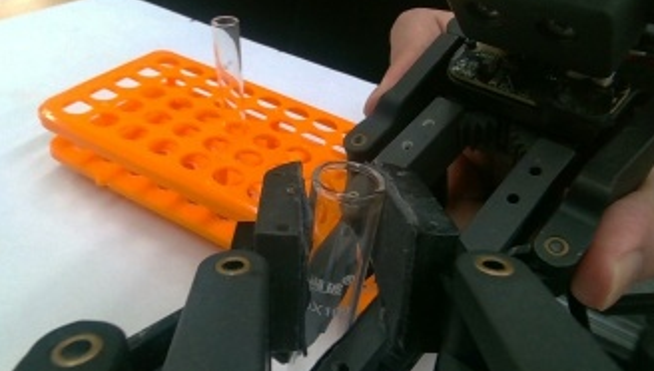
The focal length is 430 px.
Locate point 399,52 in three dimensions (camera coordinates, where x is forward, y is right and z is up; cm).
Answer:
(16.9, 2.7, 5.1)

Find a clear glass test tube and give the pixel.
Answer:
(341,240)

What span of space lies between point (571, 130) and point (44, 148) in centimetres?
31.7

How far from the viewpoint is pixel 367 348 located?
0.103 m

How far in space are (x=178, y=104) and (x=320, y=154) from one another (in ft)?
0.344

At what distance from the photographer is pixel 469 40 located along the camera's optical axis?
14.8 centimetres

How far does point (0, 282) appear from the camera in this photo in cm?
21.0

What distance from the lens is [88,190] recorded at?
0.273 m

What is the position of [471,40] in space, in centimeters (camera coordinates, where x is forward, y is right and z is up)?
(14.6, 4.7, 4.7)

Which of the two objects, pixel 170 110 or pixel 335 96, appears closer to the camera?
pixel 170 110

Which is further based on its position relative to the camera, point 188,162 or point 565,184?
point 188,162

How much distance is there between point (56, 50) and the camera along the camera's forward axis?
39.9 centimetres

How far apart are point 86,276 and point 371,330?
0.614 ft

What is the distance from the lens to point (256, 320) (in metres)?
0.059

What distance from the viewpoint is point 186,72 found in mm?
327

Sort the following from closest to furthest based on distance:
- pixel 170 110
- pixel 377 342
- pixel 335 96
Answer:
pixel 377 342 < pixel 170 110 < pixel 335 96

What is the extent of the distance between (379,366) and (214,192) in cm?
14.8

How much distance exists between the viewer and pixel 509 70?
0.137 m
